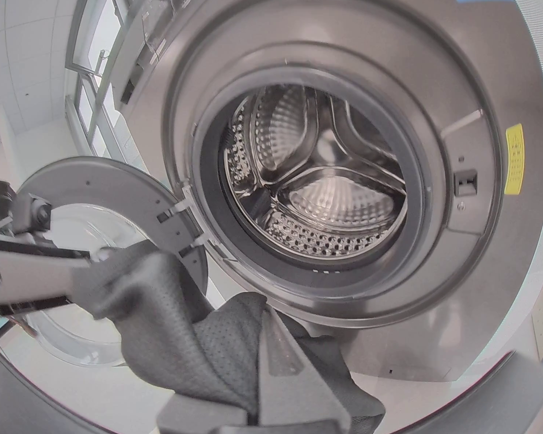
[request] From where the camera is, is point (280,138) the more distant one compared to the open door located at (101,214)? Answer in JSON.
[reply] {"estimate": true}
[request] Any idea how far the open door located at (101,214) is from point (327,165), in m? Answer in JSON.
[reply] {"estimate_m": 0.502}
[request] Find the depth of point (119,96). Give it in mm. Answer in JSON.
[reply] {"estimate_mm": 252}
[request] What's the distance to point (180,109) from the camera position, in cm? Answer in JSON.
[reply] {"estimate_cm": 22.9}
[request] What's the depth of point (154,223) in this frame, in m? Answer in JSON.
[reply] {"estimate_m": 0.292}
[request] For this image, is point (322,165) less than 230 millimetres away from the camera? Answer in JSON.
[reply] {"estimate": false}
